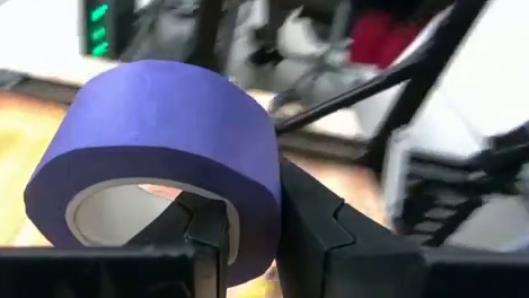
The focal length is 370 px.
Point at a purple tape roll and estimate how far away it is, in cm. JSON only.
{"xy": [164, 128], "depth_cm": 6.9}
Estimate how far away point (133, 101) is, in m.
0.07
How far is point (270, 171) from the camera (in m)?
0.08
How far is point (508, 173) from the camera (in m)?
0.69
